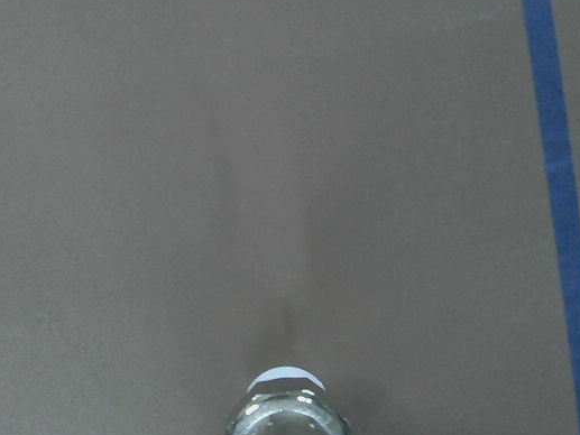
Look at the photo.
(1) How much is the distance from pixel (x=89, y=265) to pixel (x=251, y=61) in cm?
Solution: 9.8 cm
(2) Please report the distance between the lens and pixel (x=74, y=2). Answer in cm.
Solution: 18.6 cm
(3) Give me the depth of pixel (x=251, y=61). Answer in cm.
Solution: 19.0 cm
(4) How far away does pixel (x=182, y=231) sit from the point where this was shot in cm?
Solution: 19.5 cm
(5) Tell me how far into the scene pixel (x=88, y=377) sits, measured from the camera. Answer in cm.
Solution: 19.9 cm
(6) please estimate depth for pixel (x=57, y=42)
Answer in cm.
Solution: 18.7 cm
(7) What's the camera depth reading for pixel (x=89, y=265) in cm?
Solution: 19.5 cm
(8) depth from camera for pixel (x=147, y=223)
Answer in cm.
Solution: 19.4 cm
